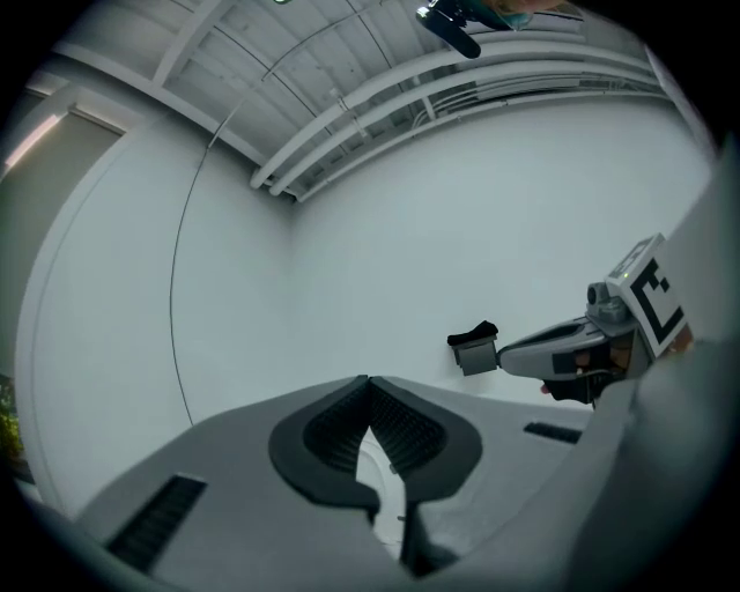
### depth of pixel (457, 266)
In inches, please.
about 32.0 inches

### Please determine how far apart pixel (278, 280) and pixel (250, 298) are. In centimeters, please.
about 30.7 centimeters

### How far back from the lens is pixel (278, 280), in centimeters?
about 129.7 centimeters

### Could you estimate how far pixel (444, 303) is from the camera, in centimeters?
about 80.4 centimeters

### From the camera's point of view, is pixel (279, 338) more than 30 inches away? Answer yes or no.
yes

